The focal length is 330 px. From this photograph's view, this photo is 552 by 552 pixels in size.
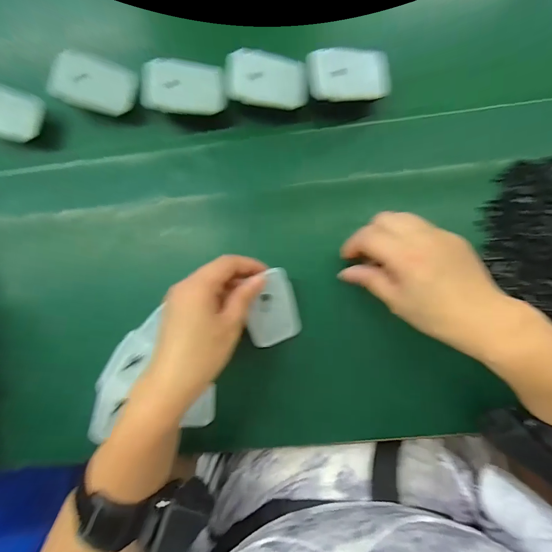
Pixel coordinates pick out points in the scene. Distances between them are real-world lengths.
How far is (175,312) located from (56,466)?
0.274 m

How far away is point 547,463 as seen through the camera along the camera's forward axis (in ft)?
0.785

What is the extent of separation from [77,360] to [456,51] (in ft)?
6.745

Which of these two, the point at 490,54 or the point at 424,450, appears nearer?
the point at 424,450

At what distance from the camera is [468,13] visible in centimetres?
149.7

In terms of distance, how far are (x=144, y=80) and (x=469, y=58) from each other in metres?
1.876

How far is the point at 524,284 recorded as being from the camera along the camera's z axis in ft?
0.973

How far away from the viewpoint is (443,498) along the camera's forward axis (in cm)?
26.7

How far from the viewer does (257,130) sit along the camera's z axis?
33.8cm

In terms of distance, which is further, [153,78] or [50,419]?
[50,419]

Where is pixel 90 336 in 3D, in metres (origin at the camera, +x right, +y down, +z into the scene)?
(-0.228, 0.075, 0.399)

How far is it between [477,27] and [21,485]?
7.031 feet

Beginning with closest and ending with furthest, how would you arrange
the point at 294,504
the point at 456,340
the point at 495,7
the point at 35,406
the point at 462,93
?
the point at 456,340
the point at 294,504
the point at 35,406
the point at 495,7
the point at 462,93

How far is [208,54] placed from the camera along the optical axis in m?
1.703

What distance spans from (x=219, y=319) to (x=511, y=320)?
0.659ft

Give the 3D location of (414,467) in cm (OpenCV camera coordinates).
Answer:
(12.2, 16.8, 28.7)

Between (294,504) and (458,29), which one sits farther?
(458,29)

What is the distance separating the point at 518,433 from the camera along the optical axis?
0.241 m

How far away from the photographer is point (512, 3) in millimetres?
1391

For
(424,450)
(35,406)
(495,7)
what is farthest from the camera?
(495,7)

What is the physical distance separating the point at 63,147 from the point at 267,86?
226mm

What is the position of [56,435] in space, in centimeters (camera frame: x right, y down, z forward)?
(-24.1, 17.5, 35.8)

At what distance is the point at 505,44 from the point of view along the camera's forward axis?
1469mm
